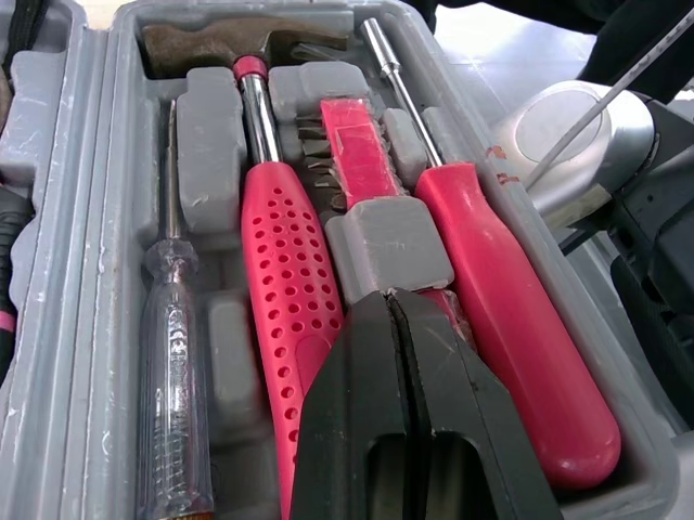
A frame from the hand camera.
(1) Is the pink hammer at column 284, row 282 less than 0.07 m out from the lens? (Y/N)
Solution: N
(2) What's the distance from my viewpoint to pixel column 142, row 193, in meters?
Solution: 0.111 m
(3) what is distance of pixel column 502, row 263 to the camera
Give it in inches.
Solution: 4.3 in
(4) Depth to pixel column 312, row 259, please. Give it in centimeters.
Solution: 10.7 cm
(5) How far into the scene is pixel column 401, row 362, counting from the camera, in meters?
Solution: 0.071 m
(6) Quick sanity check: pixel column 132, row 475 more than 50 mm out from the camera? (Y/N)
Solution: Y
